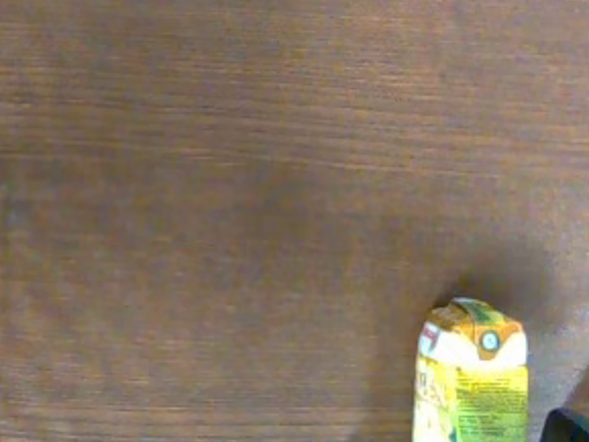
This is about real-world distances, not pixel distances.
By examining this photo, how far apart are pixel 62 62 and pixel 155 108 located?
2.43 inches

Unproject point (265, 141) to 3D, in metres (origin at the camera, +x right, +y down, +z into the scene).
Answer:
(-0.018, -0.047, 0.389)

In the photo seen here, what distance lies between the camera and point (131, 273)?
0.377m

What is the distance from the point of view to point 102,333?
0.374 m

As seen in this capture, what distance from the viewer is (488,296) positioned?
40.4cm

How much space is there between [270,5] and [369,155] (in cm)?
10.7

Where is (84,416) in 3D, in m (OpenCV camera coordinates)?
(-0.122, 0.113, 0.372)

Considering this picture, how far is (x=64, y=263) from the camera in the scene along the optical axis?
373mm

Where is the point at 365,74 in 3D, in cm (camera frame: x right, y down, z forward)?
(4.1, -8.6, 39.7)

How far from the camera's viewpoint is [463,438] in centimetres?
34.6

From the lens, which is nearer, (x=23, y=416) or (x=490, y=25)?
(x=23, y=416)

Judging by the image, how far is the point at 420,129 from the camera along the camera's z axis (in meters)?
0.400

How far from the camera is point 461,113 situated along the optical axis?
403mm

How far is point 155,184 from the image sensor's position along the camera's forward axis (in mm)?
380

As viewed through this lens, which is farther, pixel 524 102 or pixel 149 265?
pixel 524 102

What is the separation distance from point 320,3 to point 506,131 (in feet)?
0.437

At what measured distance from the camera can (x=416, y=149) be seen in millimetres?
400

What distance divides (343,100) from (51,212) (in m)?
0.183

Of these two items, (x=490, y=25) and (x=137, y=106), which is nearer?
(x=137, y=106)

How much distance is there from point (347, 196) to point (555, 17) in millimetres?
165

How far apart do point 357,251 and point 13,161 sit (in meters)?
0.208
